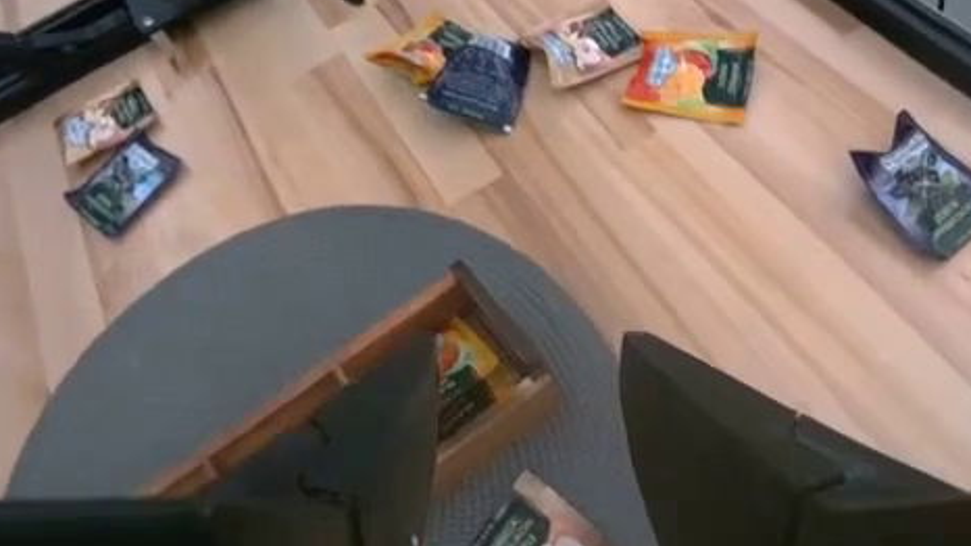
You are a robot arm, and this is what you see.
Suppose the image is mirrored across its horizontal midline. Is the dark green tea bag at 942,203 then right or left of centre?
right
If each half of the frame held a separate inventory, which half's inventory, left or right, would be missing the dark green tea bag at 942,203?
left
